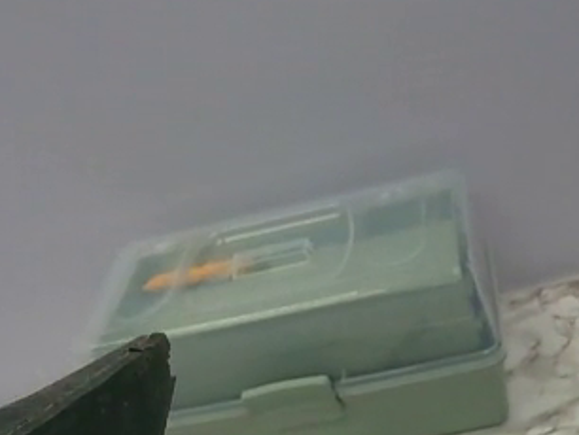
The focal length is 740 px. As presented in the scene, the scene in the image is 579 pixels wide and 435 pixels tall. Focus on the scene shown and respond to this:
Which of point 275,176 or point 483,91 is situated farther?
point 275,176

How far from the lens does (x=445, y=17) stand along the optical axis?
2.416 feet

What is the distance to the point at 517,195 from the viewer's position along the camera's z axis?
84.0 centimetres

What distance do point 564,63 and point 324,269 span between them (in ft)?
1.085

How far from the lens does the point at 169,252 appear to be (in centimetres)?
87.8

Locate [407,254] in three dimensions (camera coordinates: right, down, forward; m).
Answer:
(0.117, 0.036, 0.723)

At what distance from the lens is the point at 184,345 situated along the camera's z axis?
72.8cm

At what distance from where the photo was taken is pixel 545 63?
2.464 ft

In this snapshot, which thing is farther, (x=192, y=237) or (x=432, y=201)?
(x=192, y=237)

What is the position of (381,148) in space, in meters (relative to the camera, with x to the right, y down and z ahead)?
(0.102, -0.076, 0.820)

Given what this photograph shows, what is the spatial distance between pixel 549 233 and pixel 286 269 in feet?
1.098

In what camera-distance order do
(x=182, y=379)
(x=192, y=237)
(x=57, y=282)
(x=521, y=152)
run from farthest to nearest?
(x=57, y=282), (x=192, y=237), (x=521, y=152), (x=182, y=379)

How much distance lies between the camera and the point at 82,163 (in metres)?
0.858

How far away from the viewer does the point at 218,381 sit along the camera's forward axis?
0.743 m

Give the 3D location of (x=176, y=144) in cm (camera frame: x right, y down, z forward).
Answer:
(-11.8, -7.8, 83.7)

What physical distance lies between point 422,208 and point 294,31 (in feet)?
0.741

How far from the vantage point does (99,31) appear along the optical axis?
2.544 ft

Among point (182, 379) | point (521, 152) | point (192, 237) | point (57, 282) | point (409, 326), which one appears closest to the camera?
point (409, 326)

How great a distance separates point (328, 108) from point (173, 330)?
27.8cm

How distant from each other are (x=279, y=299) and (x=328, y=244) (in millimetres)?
91

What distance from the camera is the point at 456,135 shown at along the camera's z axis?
31.68 inches

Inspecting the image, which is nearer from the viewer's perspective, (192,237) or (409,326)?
(409,326)

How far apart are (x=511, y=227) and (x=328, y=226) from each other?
23.2 cm
